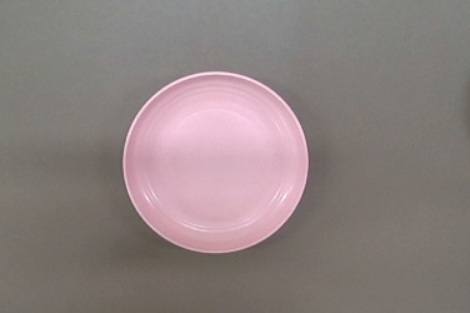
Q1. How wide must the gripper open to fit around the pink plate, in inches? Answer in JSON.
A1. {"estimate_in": 7.7}

